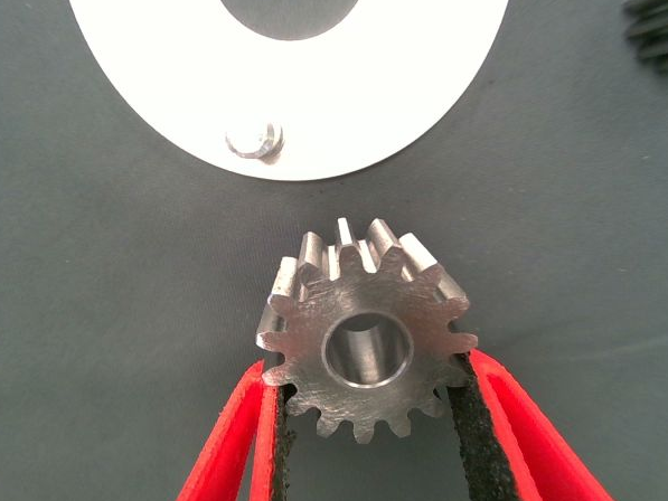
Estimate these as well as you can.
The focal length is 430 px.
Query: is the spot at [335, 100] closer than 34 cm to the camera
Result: Yes.
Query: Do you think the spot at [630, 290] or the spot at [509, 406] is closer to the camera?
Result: The spot at [509, 406] is closer.
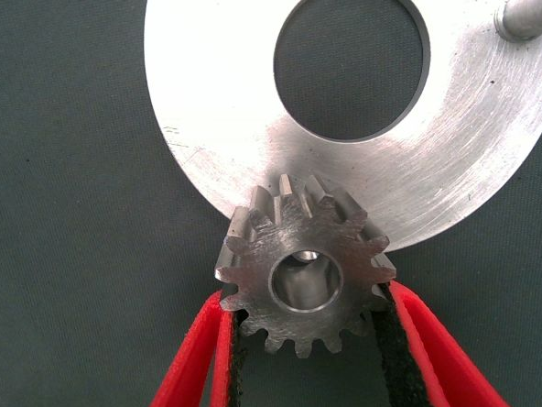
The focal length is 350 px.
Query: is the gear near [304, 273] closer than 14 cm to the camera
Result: Yes.
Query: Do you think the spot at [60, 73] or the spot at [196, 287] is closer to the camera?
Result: The spot at [60, 73] is closer.
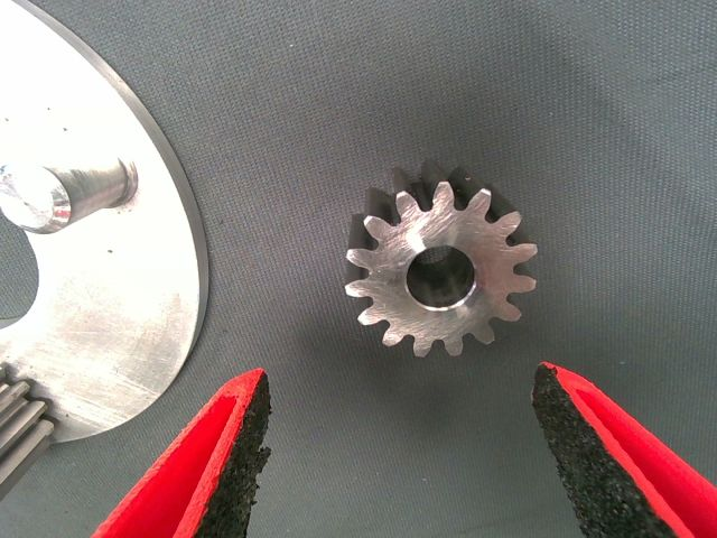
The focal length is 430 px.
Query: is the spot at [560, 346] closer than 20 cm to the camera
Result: Yes.
